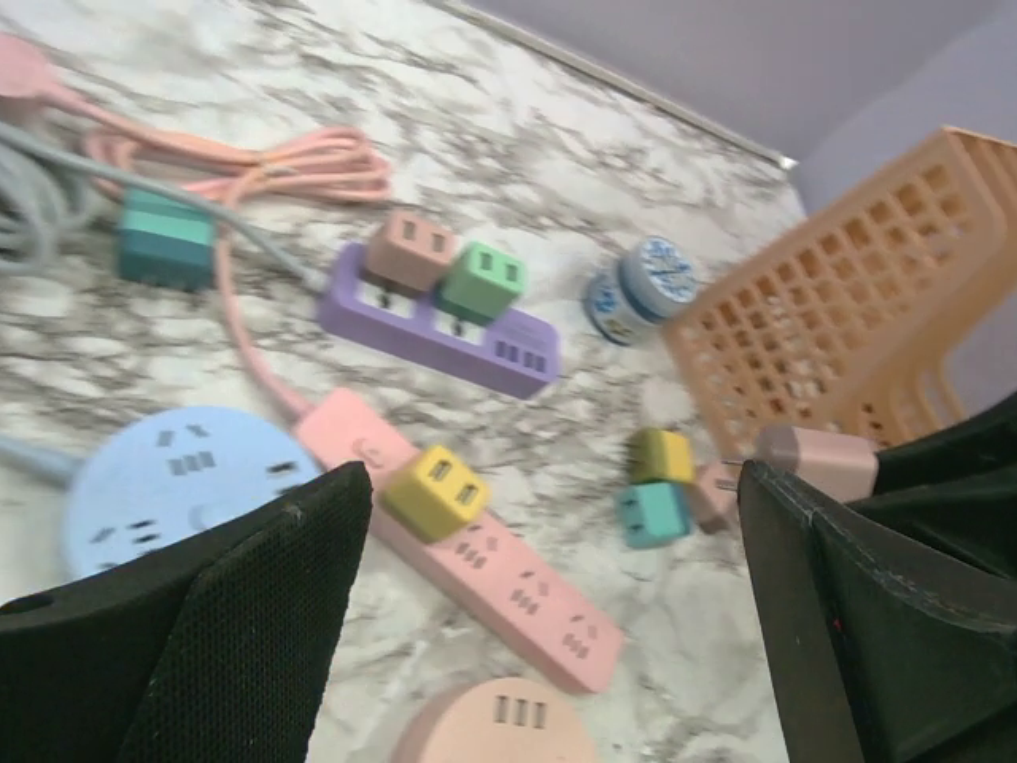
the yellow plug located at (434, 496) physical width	41 mm
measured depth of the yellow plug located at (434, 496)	333 mm
